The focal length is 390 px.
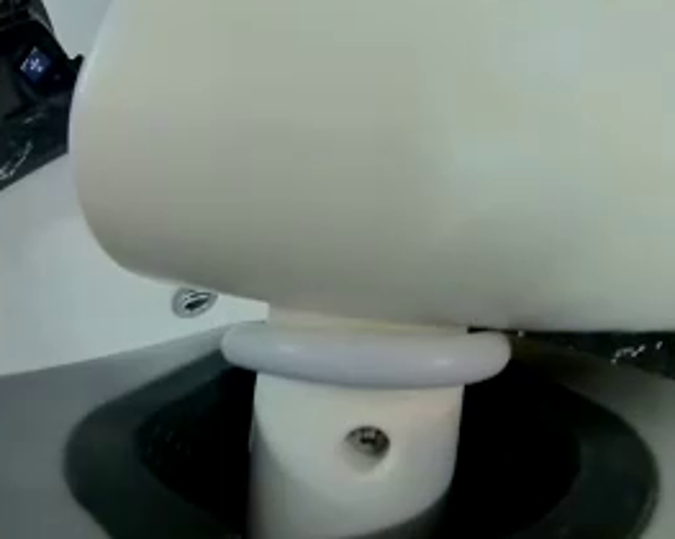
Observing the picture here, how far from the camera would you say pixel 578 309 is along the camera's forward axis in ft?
0.197

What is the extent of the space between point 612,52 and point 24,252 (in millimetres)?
588

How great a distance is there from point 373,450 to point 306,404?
0.053ft

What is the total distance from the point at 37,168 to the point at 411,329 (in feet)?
1.975

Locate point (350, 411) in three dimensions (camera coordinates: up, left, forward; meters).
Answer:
(-0.026, -0.002, 0.073)

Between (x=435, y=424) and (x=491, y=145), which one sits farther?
(x=435, y=424)

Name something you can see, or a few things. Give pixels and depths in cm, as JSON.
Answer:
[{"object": "handle", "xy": [352, 437], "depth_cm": 7.5}]

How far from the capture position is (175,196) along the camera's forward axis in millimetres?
58

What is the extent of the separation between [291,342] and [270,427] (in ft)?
0.068

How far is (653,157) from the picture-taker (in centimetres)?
4.4

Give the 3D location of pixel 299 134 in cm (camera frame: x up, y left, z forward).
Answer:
(1.8, 0.5, 5.0)

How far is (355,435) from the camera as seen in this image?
2.94 inches

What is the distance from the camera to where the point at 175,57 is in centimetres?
4.9

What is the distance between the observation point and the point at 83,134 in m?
0.056

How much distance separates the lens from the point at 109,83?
0.170 feet

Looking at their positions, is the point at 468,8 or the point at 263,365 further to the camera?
the point at 263,365

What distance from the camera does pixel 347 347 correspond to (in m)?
0.068
